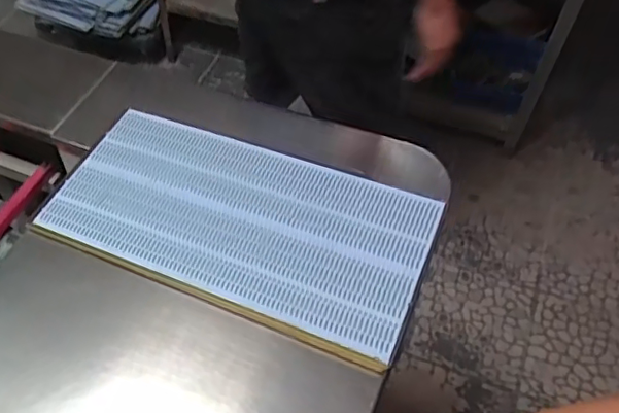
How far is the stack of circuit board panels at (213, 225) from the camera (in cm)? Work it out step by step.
Edge pixels: (73, 172), (417, 290)
Physical size ≈ 36.2 cm
Size in pixels = sqrt((417 - 73)^2 + (290 - 172)^2) = 364 px
Focal length ≈ 600 px
Depth = focal length * physical size / size in pixels = 600 * 36.2 / 364 = 59.7 cm
